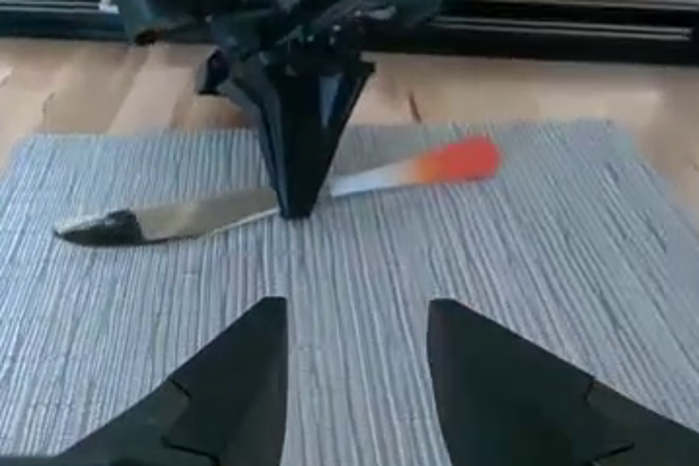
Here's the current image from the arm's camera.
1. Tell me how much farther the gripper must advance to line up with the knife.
246 millimetres
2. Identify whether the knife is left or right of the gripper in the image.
right
